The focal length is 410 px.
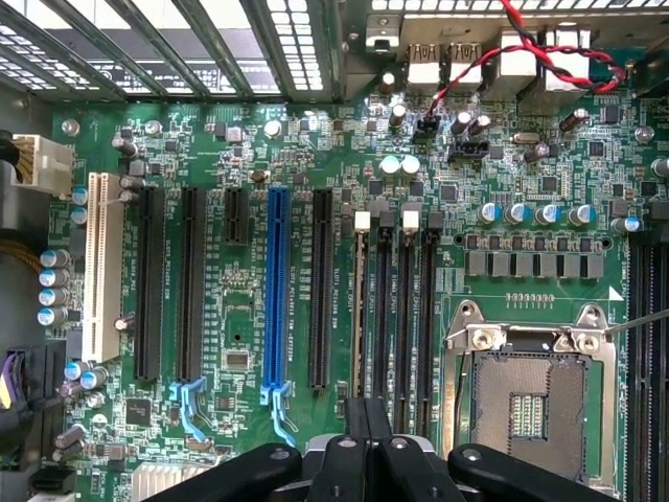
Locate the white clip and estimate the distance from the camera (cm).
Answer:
(363, 221), 17.4 cm

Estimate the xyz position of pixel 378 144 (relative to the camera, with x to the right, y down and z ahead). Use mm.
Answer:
(21, -53, 195)

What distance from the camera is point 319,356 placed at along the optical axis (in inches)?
7.38

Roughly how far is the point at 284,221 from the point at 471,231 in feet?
0.285

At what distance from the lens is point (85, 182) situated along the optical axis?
7.91 inches

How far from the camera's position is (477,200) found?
0.629 feet

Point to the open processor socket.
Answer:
(528, 403)

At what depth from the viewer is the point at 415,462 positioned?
97 millimetres

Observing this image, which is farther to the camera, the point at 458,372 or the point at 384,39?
the point at 458,372

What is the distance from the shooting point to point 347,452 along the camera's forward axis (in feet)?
0.339

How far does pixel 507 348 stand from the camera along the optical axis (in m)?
0.187

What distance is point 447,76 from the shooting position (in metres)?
0.183

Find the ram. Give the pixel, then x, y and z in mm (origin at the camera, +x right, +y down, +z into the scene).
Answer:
(361, 303), at (13, 22, 190)

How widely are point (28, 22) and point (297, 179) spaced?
112 millimetres

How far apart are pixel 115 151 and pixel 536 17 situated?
0.638ft

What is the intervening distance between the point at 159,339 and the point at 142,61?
13.5cm

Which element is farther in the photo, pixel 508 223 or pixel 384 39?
pixel 508 223

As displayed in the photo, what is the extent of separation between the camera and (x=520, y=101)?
0.611 feet

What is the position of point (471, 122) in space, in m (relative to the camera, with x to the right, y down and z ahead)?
(0.064, -0.061, 0.189)
